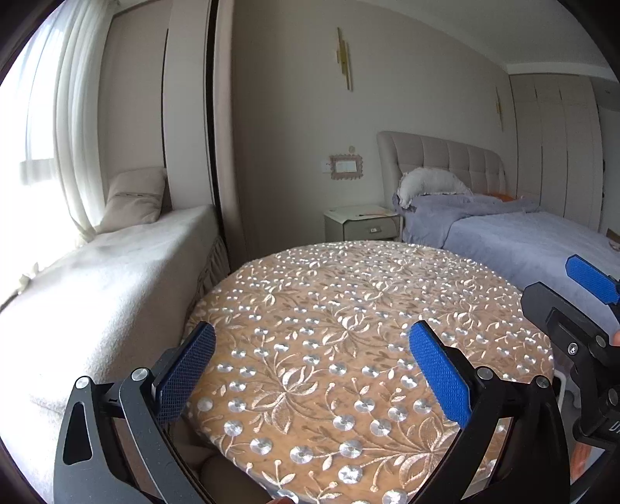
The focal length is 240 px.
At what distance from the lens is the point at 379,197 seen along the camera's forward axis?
1.916 m

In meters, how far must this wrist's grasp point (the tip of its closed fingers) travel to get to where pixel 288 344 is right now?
0.264

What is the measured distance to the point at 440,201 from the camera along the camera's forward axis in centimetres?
145.7

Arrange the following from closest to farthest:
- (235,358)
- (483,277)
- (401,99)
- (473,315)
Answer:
(235,358) < (473,315) < (483,277) < (401,99)

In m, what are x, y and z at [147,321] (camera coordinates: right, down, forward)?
(-0.246, 0.093, 0.289)

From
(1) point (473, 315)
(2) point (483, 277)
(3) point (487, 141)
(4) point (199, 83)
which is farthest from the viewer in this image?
(3) point (487, 141)

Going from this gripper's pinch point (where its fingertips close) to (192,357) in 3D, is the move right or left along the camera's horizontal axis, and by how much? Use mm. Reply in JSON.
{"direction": "left", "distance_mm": 49}

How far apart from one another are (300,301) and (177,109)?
4.024 feet

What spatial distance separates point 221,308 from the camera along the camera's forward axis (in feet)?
1.555

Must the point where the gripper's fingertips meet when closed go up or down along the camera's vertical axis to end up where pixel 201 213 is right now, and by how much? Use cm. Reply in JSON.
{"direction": "up", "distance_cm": 23.4}

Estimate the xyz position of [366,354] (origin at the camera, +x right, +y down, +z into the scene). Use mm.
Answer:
(84, 145, 338)

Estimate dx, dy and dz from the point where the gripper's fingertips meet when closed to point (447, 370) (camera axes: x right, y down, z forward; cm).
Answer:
(5.1, 0.6, -6.0)

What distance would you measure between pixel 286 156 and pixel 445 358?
173.6 cm

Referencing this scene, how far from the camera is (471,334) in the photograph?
0.336 meters

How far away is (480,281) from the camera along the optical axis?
0.496 metres

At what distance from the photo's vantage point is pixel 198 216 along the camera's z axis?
89.8 centimetres

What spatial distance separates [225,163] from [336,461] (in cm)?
120.7

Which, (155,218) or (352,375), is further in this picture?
(155,218)

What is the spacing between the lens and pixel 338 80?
4.805 feet

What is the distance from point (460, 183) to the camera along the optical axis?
1.737 m

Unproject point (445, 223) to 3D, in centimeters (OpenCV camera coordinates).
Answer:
(79.5, -21.3, 124.9)

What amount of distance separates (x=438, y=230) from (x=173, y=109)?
168.5 centimetres

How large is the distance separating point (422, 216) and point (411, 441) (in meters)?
1.459

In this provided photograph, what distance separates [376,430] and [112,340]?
0.334 meters

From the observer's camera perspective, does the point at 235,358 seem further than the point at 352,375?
Yes

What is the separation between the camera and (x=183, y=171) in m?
1.093

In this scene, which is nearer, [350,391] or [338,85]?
[350,391]
